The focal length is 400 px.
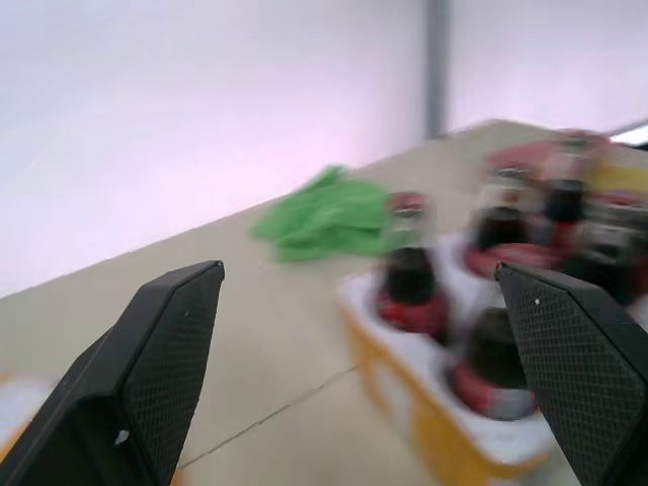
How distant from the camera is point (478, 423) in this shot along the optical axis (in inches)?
8.22

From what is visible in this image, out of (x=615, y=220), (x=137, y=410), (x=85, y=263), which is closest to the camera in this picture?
(x=137, y=410)

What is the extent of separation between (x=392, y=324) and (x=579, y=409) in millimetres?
206

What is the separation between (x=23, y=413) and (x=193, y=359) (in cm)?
25.1

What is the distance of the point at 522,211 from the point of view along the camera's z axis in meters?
0.291

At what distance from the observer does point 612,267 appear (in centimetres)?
23.3

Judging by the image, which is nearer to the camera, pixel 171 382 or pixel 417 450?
pixel 171 382

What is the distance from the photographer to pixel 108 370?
59 mm

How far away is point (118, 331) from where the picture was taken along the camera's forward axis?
66 mm

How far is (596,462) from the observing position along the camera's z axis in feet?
0.215

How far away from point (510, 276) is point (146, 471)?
85 millimetres

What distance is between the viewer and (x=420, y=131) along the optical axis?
2.709ft

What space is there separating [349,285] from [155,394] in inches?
9.56

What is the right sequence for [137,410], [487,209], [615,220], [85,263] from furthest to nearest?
[85,263]
[487,209]
[615,220]
[137,410]

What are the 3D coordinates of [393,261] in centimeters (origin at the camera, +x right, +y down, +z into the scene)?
(4.6, 1.2, 26.6)

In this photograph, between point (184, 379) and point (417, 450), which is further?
point (417, 450)

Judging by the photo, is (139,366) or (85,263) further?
(85,263)

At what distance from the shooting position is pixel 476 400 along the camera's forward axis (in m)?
0.215

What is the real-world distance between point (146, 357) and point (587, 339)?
0.241 ft

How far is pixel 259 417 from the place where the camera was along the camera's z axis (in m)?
0.339

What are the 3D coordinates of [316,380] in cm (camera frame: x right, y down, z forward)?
(-0.6, 12.4, 36.2)

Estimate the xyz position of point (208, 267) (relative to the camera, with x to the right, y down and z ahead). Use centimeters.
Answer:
(-2.7, 0.6, 9.3)

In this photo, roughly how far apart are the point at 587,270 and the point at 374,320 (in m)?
0.136
